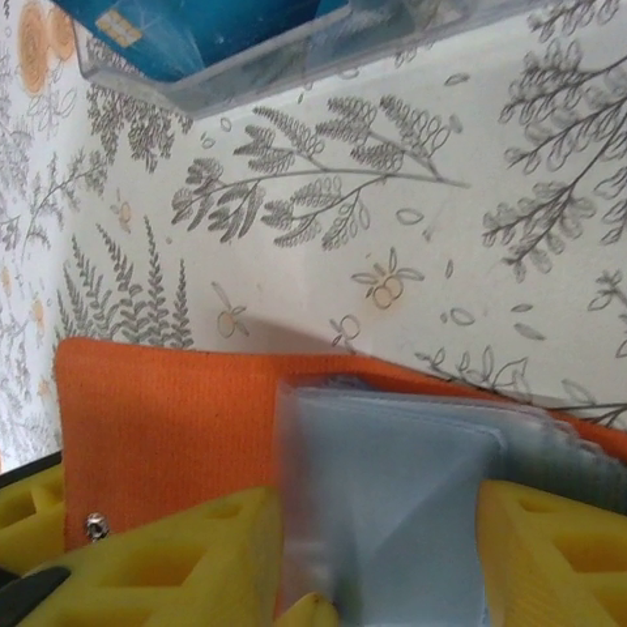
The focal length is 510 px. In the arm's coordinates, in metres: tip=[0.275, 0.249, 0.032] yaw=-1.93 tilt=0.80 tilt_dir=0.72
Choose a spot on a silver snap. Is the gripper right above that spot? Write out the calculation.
Silver snap: pixel (98, 528)
Going straight down, the gripper lands at: (412, 489)
Offset right in the picture ≈ -0.079 m
Offset up in the picture ≈ -0.022 m
Picture right, in the arm's axes = (cos(yaw), sin(yaw)) = (cos(-1.93), sin(-1.93)) = (-0.352, -0.936)
Picture up, in the arm's axes = (-sin(yaw), cos(yaw)) = (0.936, -0.352)
Move = offset right × picture right + offset up × picture up = -0.079 × (-0.352, -0.936) + (-0.022) × (0.936, -0.352) = (0.007, 0.082) m
Target = tip + move = (0.275, 0.249) + (0.007, 0.082) = (0.282, 0.331) m
Length of the move = √(0.007² + 0.082²) = 0.082 m
Lined up (within 0.02 m)? 0.082 ≥ 0.02, so no
